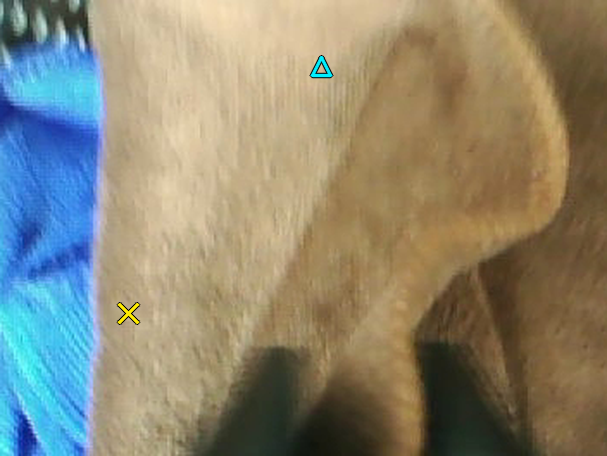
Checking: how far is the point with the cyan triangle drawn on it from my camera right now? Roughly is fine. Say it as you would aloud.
Sixteen centimetres
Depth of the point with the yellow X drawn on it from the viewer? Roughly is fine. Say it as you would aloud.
Fifteen centimetres
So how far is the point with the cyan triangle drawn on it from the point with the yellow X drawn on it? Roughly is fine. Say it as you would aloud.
Six centimetres
